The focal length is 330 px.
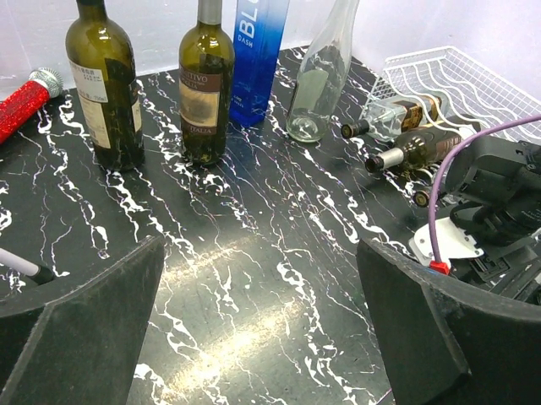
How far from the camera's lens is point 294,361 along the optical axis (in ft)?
1.271

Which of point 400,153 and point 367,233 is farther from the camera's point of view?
point 400,153

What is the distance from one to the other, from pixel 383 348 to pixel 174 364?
1.013 ft

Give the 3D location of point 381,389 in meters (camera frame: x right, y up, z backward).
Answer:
(0.138, -0.217, -0.385)

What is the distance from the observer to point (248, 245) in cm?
47.6

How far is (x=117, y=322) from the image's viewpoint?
0.104 metres

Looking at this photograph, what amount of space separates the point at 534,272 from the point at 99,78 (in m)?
0.716

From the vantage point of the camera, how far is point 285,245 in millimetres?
486

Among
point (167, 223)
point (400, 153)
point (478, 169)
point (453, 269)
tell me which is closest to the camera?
point (478, 169)

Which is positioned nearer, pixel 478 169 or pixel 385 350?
pixel 385 350

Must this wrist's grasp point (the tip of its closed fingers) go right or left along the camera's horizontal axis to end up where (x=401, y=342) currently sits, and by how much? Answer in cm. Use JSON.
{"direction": "right", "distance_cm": 4.5}

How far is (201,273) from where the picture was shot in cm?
43.6

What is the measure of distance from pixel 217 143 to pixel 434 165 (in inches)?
16.58

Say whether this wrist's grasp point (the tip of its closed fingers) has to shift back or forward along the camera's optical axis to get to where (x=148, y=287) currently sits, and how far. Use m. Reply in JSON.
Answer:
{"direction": "back", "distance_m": 0.019}

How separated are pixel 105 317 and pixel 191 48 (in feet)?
1.285

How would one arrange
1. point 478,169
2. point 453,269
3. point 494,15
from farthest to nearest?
point 494,15, point 453,269, point 478,169

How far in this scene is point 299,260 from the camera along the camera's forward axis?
475 mm

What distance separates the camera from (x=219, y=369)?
0.368 m

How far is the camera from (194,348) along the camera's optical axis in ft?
1.240

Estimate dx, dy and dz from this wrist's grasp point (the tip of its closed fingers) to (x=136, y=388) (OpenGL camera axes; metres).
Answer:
(-0.132, -0.174, -0.194)

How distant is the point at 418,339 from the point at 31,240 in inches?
18.78

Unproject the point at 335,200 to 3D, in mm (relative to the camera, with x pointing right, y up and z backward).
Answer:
(119, 8, -559)

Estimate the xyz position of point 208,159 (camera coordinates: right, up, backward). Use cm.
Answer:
(-9.2, 7.5, -54.7)

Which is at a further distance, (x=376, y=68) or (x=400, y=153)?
(x=376, y=68)

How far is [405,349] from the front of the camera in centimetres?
10.0

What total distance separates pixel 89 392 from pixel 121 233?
0.393 metres

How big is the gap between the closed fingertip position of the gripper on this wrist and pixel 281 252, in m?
0.333
